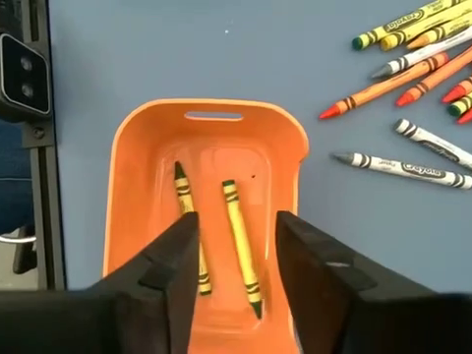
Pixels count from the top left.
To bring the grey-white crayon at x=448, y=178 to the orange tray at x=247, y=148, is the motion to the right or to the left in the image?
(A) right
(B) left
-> (B) left
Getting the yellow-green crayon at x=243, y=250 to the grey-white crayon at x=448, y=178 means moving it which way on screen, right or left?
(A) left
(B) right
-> (B) right
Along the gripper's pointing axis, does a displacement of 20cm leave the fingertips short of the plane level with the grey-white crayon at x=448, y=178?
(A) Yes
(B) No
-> (B) No
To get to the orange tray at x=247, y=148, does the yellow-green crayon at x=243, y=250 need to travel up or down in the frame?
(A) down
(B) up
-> (B) up
